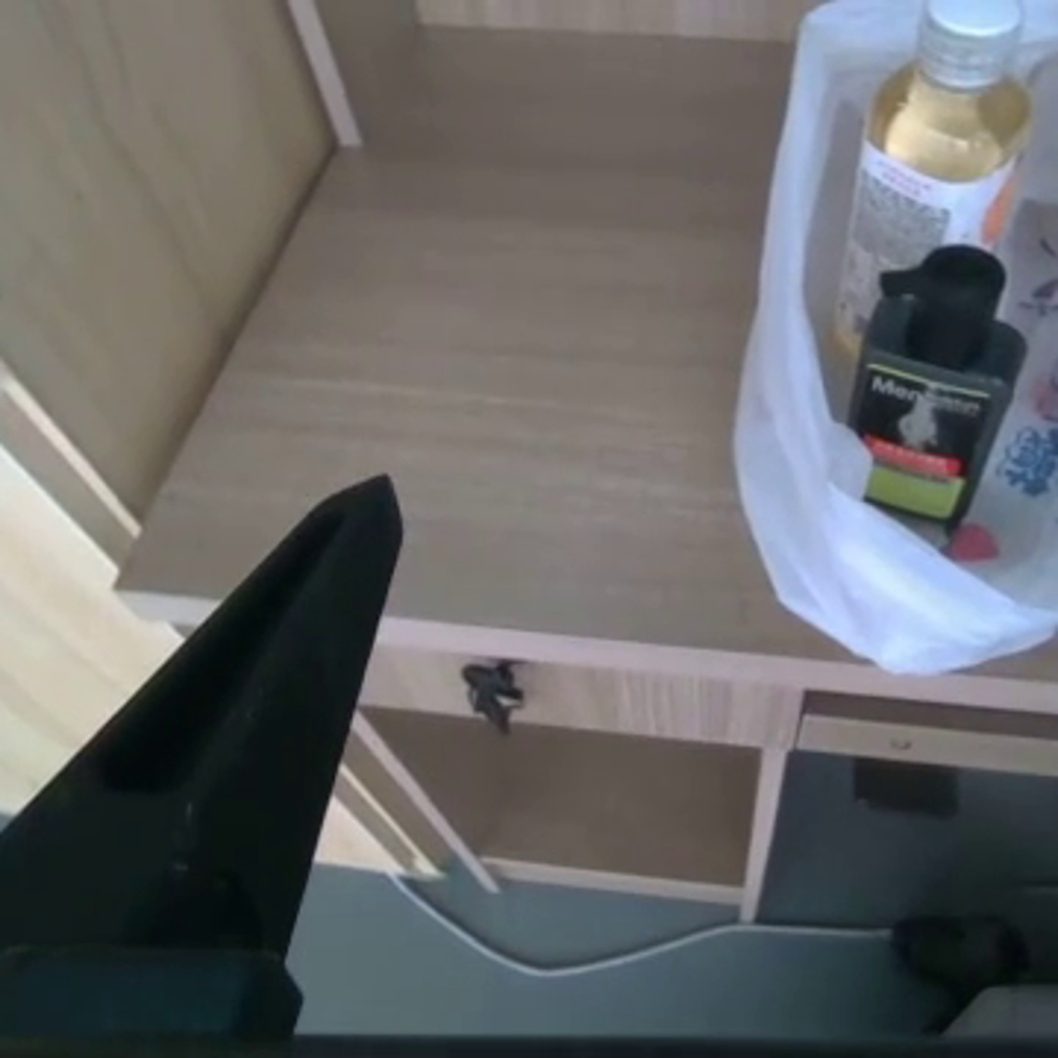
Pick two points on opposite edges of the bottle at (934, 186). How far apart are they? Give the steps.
Physical size: about 6.7 cm
Opposite edges: (860, 173), (1011, 201)
Size in the image = sqrt((1011 - 860)^2 + (201 - 173)^2) = 154 px
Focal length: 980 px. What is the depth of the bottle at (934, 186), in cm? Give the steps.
Distance = focal length * physical size / size in the image = 980 * 6.7 / 154 = 42.6 cm
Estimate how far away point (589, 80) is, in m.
0.68
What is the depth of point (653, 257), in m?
0.57
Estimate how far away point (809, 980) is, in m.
1.03
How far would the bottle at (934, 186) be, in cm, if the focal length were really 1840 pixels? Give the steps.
Distance = focal length * physical size / size in the image = 1840 * 6.7 / 154 = 80.1 cm
